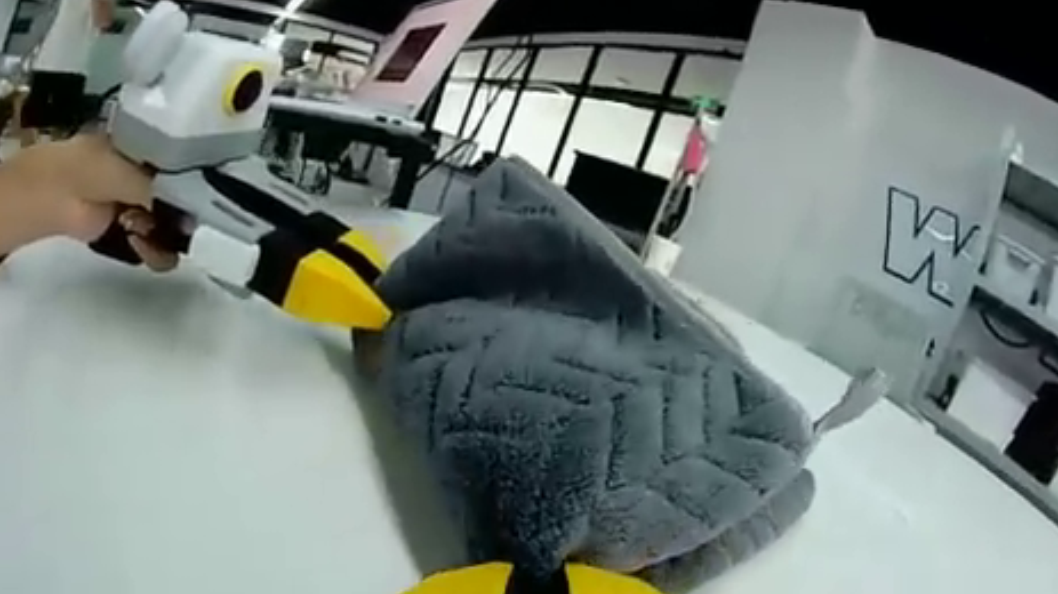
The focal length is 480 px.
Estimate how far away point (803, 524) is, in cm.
22.9
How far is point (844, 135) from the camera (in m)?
1.999
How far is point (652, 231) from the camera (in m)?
2.747
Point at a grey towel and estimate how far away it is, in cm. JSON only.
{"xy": [595, 426], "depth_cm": 13.1}
